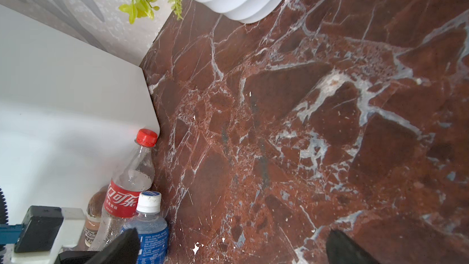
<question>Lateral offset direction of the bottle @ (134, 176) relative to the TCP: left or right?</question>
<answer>left</answer>
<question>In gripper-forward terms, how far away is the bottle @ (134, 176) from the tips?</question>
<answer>7.0 inches</answer>
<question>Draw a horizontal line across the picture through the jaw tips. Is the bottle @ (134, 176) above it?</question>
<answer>yes</answer>
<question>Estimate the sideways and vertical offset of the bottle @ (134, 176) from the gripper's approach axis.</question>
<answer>5.8 inches to the left and 4.3 inches down</answer>
